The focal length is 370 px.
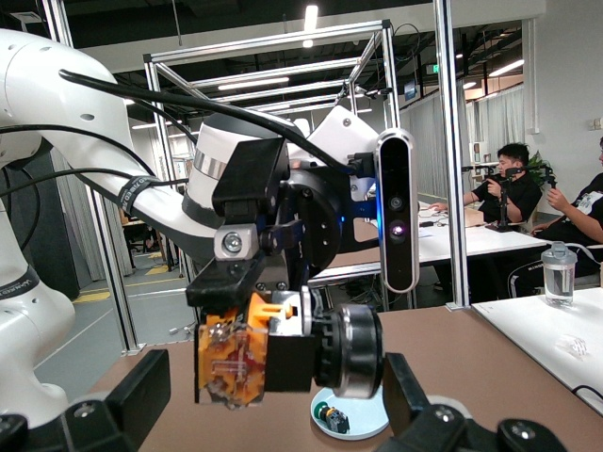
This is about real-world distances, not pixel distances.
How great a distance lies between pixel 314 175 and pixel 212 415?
795mm

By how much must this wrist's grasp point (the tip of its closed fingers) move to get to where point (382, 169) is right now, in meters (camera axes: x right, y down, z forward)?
(0.064, -0.099, 0.083)

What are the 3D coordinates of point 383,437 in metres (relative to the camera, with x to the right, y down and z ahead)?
(0.161, 0.420, 0.724)

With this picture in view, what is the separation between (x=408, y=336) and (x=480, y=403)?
13.49 inches

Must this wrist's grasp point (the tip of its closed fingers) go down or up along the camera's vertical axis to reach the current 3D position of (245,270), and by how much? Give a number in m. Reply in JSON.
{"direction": "up", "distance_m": 0.041}

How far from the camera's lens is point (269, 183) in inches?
7.83

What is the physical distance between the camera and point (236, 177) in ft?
0.672

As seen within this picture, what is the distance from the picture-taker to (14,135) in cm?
41.8

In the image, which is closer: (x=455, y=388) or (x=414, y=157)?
(x=414, y=157)

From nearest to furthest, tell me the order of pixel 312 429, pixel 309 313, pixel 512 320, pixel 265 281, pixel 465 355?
pixel 309 313 < pixel 265 281 < pixel 312 429 < pixel 465 355 < pixel 512 320

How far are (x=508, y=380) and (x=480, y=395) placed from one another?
0.296 feet

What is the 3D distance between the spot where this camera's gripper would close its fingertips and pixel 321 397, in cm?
74.7

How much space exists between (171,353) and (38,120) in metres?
1.019

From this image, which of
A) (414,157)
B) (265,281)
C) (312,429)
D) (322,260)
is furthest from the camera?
(312,429)

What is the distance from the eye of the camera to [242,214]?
0.190m

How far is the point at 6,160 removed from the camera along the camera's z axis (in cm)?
45.0

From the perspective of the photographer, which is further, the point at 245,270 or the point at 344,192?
the point at 344,192

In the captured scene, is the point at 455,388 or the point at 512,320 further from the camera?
the point at 512,320

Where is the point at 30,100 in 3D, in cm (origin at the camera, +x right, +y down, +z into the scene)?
(-27.0, -12.6, 35.7)

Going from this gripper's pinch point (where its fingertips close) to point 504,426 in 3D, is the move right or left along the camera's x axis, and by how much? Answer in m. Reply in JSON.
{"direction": "right", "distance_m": 0.066}

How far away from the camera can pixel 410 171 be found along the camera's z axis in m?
0.241

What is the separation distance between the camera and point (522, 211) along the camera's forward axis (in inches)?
113.33

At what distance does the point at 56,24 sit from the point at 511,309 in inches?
65.17

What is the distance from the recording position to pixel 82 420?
0.333 feet

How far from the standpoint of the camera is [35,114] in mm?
361

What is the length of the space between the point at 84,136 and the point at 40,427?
0.342 m

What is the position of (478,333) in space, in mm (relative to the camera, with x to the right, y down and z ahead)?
(517, 315, 1074)
